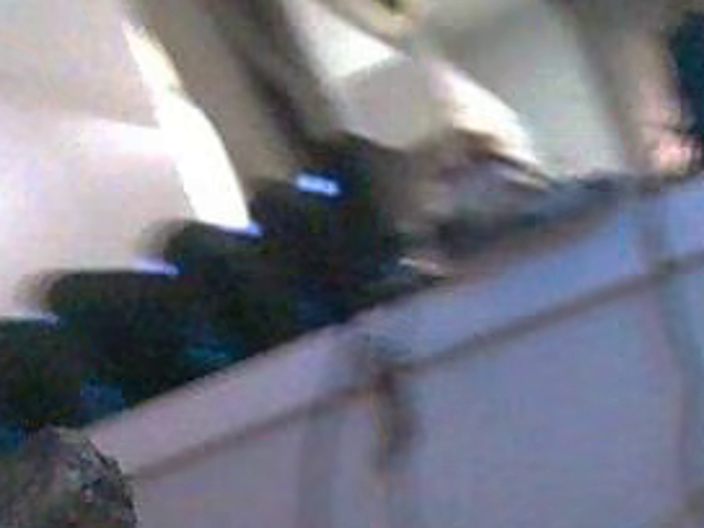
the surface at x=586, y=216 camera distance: 51.5 cm
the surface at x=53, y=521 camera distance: 8.4 cm
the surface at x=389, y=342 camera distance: 57.5 cm
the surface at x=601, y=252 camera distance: 54.1 cm
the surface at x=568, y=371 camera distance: 55.2 cm
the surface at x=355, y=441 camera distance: 59.5 cm
